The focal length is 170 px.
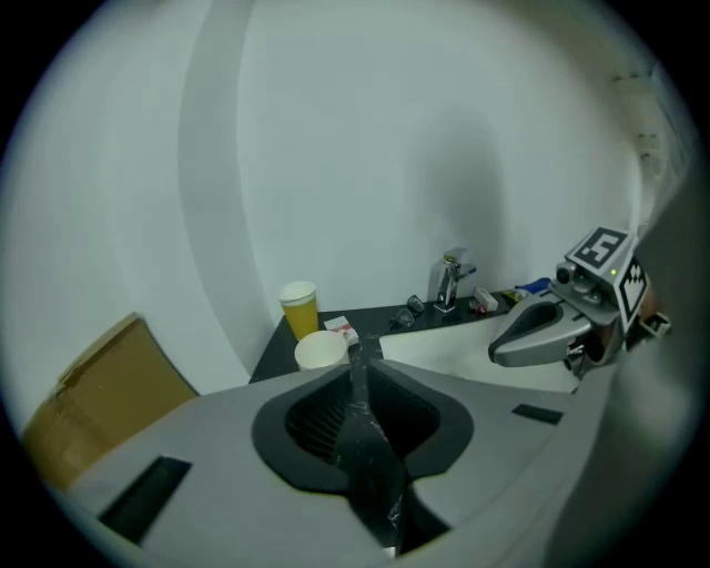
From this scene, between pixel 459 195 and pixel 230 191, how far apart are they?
1.963 ft

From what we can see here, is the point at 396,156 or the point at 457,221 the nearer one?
the point at 396,156

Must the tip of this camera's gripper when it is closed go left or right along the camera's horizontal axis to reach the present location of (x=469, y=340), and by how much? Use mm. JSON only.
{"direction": "right", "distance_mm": 272}

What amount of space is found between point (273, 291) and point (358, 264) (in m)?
0.27

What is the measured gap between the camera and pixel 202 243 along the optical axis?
23.9cm

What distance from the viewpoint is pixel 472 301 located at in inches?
18.59

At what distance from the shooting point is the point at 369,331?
1.354 ft

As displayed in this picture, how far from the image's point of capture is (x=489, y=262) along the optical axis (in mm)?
493

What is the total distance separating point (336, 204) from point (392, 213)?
0.475ft

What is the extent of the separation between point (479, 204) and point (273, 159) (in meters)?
0.59

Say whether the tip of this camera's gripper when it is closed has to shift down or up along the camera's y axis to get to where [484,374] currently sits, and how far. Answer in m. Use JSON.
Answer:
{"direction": "down", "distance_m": 0.138}

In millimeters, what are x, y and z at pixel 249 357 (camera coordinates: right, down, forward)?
(-265, 190, 346)

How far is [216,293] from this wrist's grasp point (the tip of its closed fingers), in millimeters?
330

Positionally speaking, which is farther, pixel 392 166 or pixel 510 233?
pixel 510 233

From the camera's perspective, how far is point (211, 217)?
25.8 cm

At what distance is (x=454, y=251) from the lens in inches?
17.17

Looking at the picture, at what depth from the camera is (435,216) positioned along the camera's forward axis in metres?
0.43

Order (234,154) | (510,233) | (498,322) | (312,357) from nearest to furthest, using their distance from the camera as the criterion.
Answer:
1. (312,357)
2. (234,154)
3. (498,322)
4. (510,233)

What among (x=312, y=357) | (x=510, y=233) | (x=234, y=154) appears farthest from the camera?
(x=510, y=233)

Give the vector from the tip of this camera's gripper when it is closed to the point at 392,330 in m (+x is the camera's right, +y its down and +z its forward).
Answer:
(0.079, 0.074, 0.300)

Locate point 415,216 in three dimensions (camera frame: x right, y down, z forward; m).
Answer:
(0.156, -0.171, 0.424)

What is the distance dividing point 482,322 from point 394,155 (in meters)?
0.51

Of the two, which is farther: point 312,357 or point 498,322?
point 498,322

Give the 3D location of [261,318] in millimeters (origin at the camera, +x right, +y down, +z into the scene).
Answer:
(-274, 111, 432)

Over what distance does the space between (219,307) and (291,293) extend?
0.15 m

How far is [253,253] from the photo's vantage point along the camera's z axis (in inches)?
16.58

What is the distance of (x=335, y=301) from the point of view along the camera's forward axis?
1.635 feet
